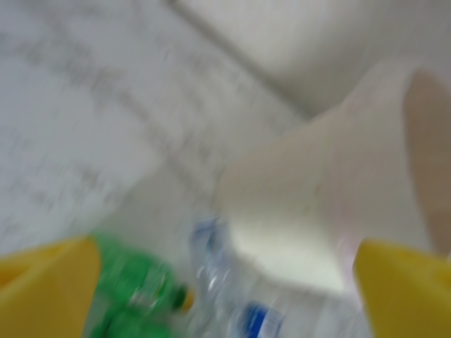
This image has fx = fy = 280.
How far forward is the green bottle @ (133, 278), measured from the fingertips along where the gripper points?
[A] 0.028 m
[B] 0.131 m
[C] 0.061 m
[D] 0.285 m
B
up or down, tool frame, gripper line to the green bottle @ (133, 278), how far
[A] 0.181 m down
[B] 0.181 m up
A
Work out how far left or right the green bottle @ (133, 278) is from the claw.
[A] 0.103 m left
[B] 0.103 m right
A
